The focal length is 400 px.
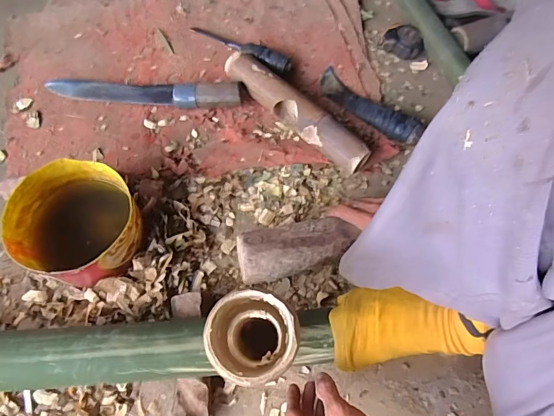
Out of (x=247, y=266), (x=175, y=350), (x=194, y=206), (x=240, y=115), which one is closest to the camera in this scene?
(x=175, y=350)

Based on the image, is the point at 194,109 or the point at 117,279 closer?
the point at 117,279

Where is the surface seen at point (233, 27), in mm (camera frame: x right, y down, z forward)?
(-79, -328, 724)

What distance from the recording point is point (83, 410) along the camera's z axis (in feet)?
1.609

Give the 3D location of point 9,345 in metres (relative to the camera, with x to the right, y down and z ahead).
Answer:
(-0.291, 0.149, 0.434)

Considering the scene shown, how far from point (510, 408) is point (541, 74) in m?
0.314

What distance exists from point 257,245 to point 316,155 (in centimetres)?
19.3

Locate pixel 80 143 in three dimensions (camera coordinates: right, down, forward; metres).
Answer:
(-0.309, -0.101, 0.627)

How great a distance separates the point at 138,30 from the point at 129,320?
502 millimetres

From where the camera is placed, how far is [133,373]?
0.446 metres

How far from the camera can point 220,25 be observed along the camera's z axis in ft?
2.374

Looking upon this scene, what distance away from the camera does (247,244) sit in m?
0.524

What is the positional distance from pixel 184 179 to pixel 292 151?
174mm

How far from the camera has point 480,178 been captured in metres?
0.171

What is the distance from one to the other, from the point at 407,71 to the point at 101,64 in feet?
1.757

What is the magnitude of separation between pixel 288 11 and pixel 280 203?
381 millimetres

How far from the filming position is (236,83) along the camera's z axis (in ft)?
2.094

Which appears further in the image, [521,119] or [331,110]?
[331,110]

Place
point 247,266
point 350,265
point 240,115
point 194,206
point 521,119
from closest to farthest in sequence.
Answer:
1. point 521,119
2. point 350,265
3. point 247,266
4. point 194,206
5. point 240,115

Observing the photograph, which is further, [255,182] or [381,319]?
[255,182]

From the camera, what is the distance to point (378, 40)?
731mm

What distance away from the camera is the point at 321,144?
0.609 meters

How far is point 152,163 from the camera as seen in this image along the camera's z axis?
0.616 m
